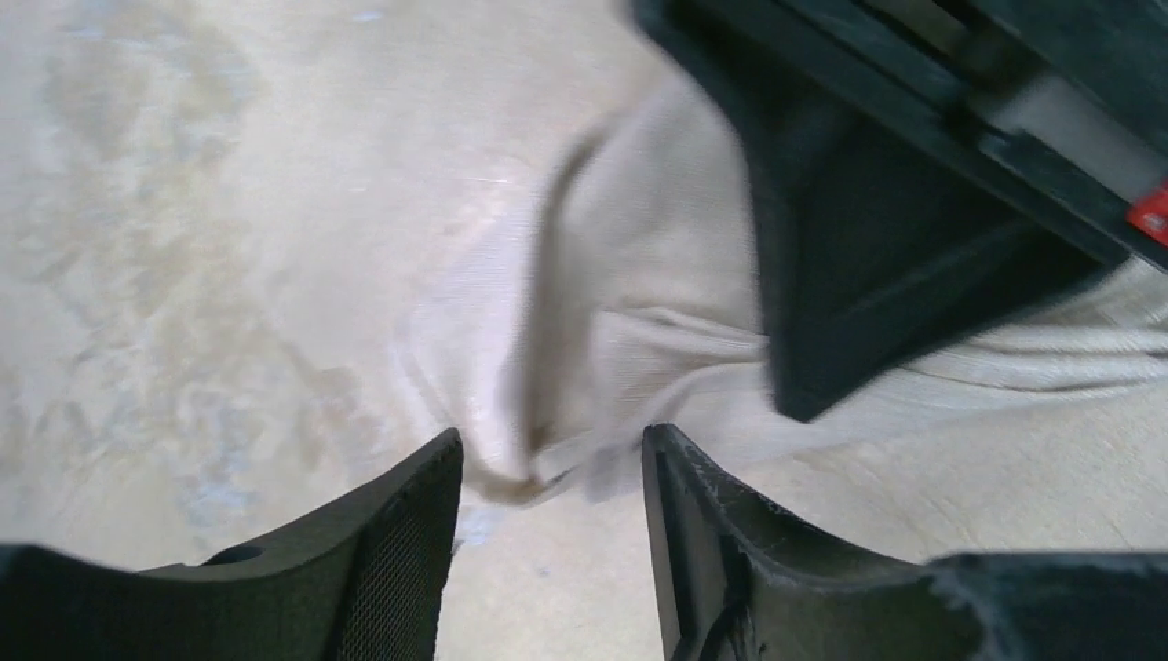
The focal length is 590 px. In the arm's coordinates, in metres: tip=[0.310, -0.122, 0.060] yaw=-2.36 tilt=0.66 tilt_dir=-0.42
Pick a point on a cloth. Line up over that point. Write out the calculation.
Cloth: at (581, 336)
Going straight down, the gripper lands at: (605, 385)
Gap right in the picture ≈ -0.009 m
Gap up in the picture ≈ 0.016 m
Picture right, in the arm's axes = (cos(yaw), sin(yaw)) = (cos(-2.36), sin(-2.36)) = (-0.710, -0.704)
Picture up, in the arm's axes = (-sin(yaw), cos(yaw)) = (0.704, -0.710)
Move = gap right · picture right + gap up · picture up = -0.009 · (-0.710, -0.704) + 0.016 · (0.704, -0.710) = (0.018, -0.005) m
Target = tip + move = (0.310, -0.122) + (0.018, -0.005) = (0.328, -0.127) m
Distance to move = √(0.018² + (-0.005)²) = 0.019 m
Already lined up (within 0.02 m)? 0.019 < 0.02, so yes
